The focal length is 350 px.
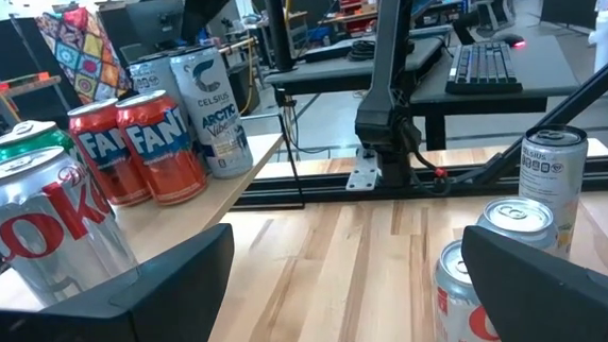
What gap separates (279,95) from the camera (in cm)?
106.5

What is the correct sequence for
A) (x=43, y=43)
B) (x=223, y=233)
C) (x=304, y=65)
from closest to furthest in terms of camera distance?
(x=223, y=233) → (x=304, y=65) → (x=43, y=43)

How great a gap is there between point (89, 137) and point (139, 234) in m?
0.124

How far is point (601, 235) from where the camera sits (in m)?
0.408

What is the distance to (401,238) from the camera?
48.8 centimetres

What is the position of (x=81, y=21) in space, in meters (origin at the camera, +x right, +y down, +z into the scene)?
(-3.191, -2.140, 5.071)

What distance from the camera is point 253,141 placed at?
0.538 m

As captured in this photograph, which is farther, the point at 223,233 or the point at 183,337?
the point at 223,233

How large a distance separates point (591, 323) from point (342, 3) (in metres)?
5.692

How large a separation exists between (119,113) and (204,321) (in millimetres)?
345

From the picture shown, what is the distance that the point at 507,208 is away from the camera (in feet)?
1.005

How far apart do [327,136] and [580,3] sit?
3396 mm

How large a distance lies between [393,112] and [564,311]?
1.544 feet

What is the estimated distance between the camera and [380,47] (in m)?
0.521

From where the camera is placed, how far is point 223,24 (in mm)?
4714

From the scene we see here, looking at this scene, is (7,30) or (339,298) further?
(7,30)

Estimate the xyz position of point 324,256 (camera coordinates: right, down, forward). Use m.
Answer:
(0.030, 0.123, 0.490)

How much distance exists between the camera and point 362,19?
192.89 inches

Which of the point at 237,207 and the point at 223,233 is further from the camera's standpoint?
the point at 237,207

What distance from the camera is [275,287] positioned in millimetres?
456

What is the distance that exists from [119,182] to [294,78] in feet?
2.228

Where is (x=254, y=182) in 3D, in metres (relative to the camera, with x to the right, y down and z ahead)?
(-0.101, 0.023, 0.710)

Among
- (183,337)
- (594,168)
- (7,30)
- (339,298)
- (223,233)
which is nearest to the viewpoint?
(183,337)
